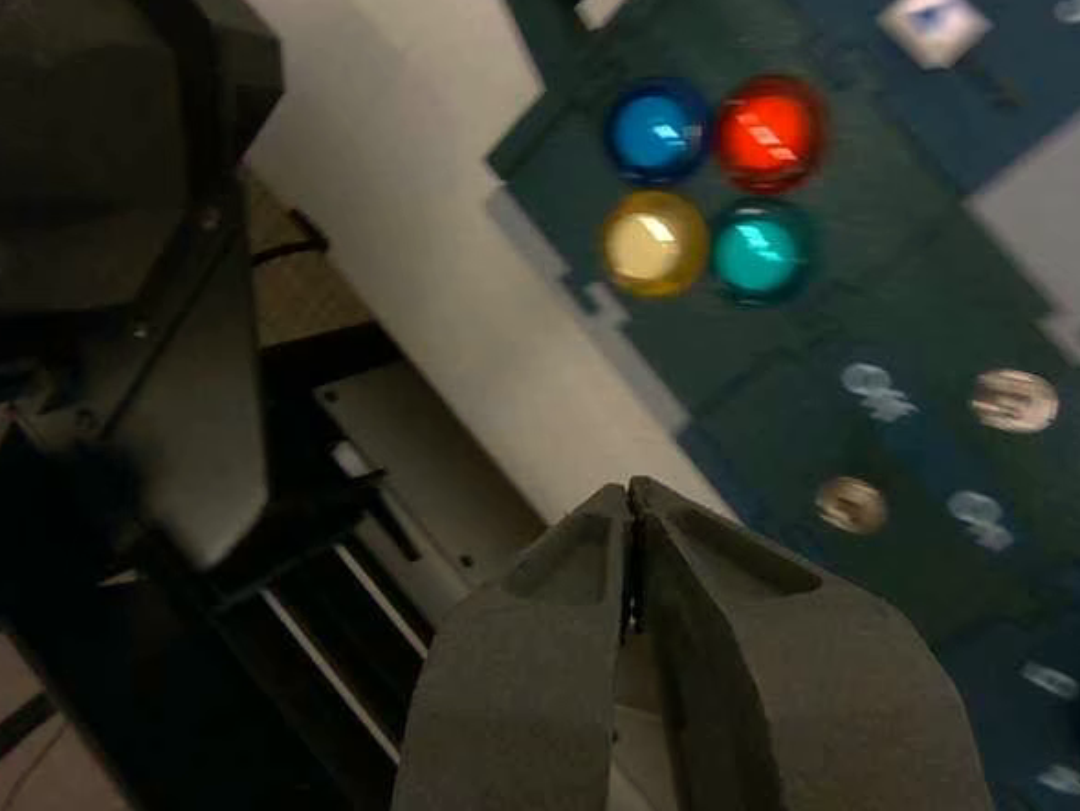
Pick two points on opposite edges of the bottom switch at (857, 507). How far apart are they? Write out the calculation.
True span: about 2.1 cm
Endpoints: (819, 488), (885, 521)
Span in the image = sqrt((885 - 819)^2 + (521 - 488)^2) = 74 px
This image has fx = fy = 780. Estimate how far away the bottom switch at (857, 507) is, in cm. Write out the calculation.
Distance from the camera = focal length * true span / span in the image = 780 * 2.1 / 74 = 22.1 cm
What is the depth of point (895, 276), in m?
0.220
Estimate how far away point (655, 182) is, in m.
0.240
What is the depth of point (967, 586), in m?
0.228
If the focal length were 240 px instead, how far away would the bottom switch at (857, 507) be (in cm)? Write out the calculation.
Distance from the camera = focal length * true span / span in the image = 240 * 2.1 / 74 = 6.8 cm
